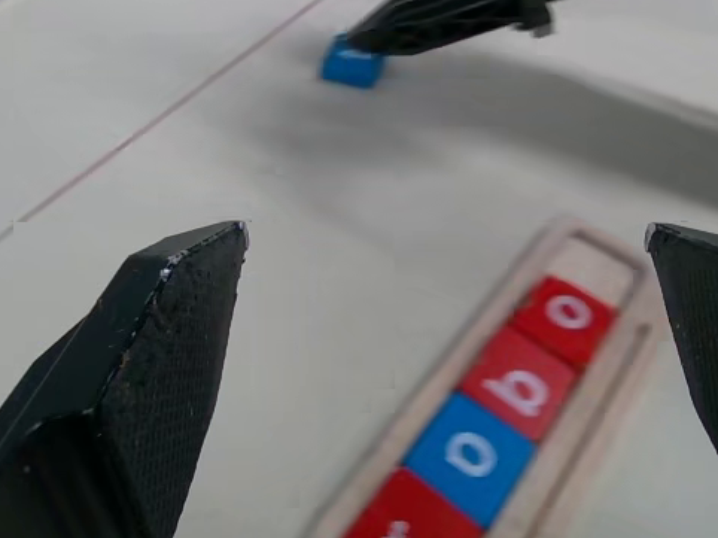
**Check whether the red tile at (x=516, y=380) measures more than 1 cm from side to side. Write 1 for yes and 0 for no.**
1

**How far does the red tile at (x=516, y=380) lie from the point of view of this shot?**
About 20.2 cm.

